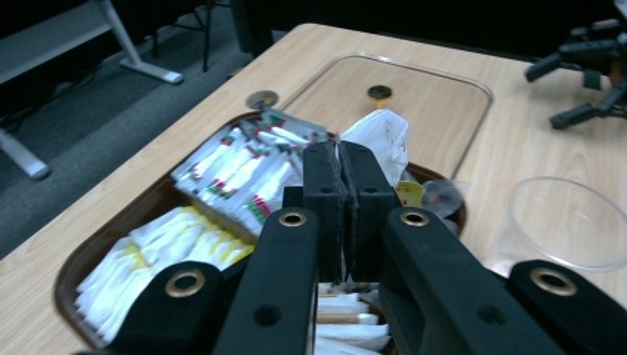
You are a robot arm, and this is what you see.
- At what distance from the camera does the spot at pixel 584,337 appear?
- 4.8 centimeters
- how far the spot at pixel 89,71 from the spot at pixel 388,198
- 250.2 centimeters
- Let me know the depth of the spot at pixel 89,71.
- 201.5 centimeters
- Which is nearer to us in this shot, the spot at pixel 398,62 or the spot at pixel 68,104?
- the spot at pixel 398,62
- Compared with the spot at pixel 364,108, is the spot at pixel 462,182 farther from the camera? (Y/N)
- N
